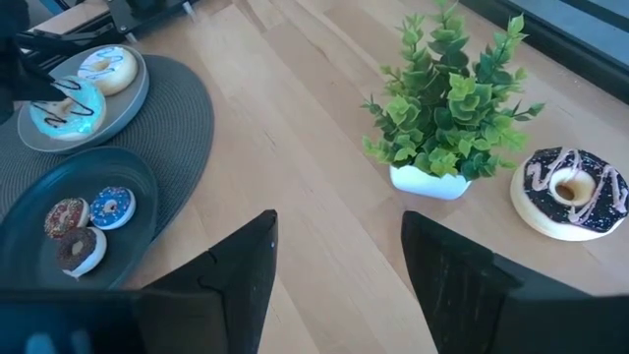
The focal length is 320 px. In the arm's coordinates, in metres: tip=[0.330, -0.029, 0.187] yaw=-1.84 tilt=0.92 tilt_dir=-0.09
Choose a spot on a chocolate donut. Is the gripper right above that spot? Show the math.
Chocolate donut: at (571, 192)
Where the gripper would land: (377, 311)
Gap right in the picture: about 0.170 m
Gap up in the picture: about 0.084 m
Picture right, in the arm's axes = (cos(yaw), sin(yaw)) = (cos(-1.84), sin(-1.84)) = (-0.266, -0.964)
Picture up, in the arm's axes = (-sin(yaw), cos(yaw)) = (0.964, -0.266)
Move = gap right * picture right + gap up * picture up = 0.170 * (-0.266, -0.964) + 0.084 * (0.964, -0.266) = (0.036, -0.186) m
New position = tip + move = (0.330, -0.029) + (0.036, -0.186) = (0.366, -0.215) m
Length of the move = sqrt(0.036^2 + (-0.186)^2) = 0.189 m
Lined up (within 0.02 m)? 0.189 >= 0.02, so no
